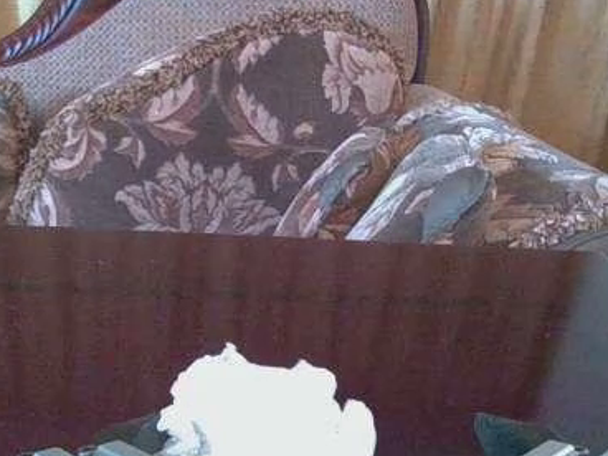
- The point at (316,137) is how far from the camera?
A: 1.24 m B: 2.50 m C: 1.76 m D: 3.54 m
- A
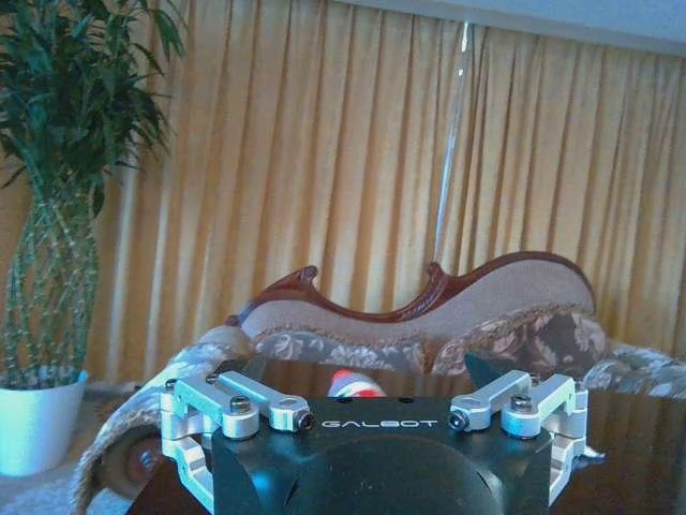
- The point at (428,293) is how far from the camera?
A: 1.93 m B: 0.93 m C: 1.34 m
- A
